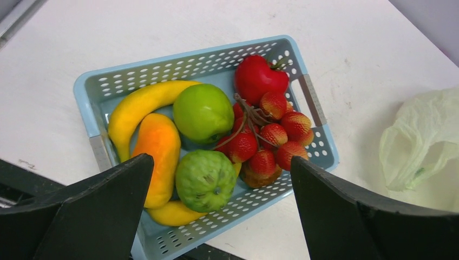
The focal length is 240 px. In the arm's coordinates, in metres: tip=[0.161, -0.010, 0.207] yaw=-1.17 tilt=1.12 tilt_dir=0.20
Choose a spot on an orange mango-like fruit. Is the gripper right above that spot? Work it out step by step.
Orange mango-like fruit: pixel (158, 149)
Going straight down, the gripper lands at: (183, 167)
Offset right in the picture ≈ -0.024 m
Offset up in the picture ≈ 0.022 m
Picture right, in the arm's axes = (cos(yaw), sin(yaw)) = (cos(-1.17), sin(-1.17)) = (0.390, -0.921)
Picture up, in the arm's axes = (-sin(yaw), cos(yaw)) = (0.921, 0.390)
Move = offset right * picture right + offset up * picture up = -0.024 * (0.390, -0.921) + 0.022 * (0.921, 0.390) = (0.011, 0.031) m
Goal = tip + move = (0.161, -0.010) + (0.011, 0.031) = (0.172, 0.021) m
Length of the move = sqrt(0.011^2 + 0.031^2) = 0.033 m
Lined up (within 0.02 m)? 0.033 >= 0.02, so no
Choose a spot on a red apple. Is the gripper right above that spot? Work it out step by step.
Red apple: pixel (257, 78)
Going straight down, the gripper lands at: (183, 167)
Offset right in the picture ≈ 0.102 m
Offset up in the picture ≈ 0.128 m
Picture right, in the arm's axes = (cos(yaw), sin(yaw)) = (cos(-1.17), sin(-1.17)) = (0.390, -0.921)
Picture up, in the arm's axes = (-sin(yaw), cos(yaw)) = (0.921, 0.390)
Move = offset right * picture right + offset up * picture up = 0.102 * (0.390, -0.921) + 0.128 * (0.921, 0.390) = (0.158, -0.044) m
Goal = tip + move = (0.161, -0.010) + (0.158, -0.044) = (0.319, -0.054) m
Length of the move = sqrt(0.158^2 + (-0.044)^2) = 0.164 m
Lined up (within 0.02 m)? 0.164 >= 0.02, so no
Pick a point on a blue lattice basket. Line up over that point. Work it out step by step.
Blue lattice basket: pixel (316, 111)
Going straight down, the gripper lands at: (183, 167)
Offset right in the picture ≈ 0.192 m
Offset up in the picture ≈ 0.086 m
Picture right, in the arm's axes = (cos(yaw), sin(yaw)) = (cos(-1.17), sin(-1.17)) = (0.390, -0.921)
Picture up, in the arm's axes = (-sin(yaw), cos(yaw)) = (0.921, 0.390)
Move = offset right * picture right + offset up * picture up = 0.192 * (0.390, -0.921) + 0.086 * (0.921, 0.390) = (0.154, -0.143) m
Goal = tip + move = (0.161, -0.010) + (0.154, -0.143) = (0.315, -0.153) m
Length of the move = sqrt(0.154^2 + (-0.143)^2) = 0.210 m
Lined up already (within 0.02 m)? 0.210 >= 0.02, so no
